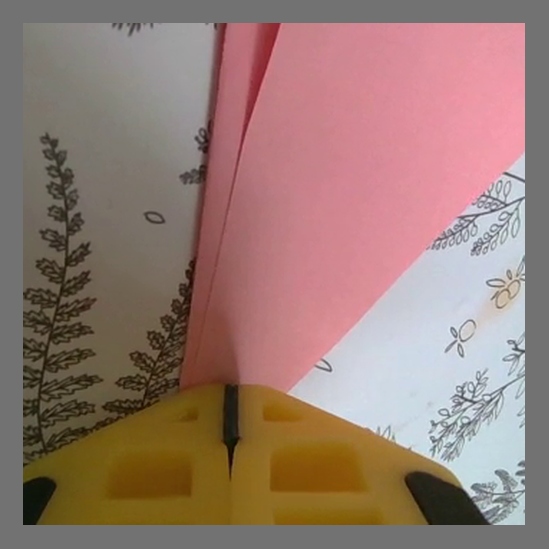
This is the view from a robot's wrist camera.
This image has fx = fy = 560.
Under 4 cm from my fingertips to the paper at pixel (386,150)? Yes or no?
no
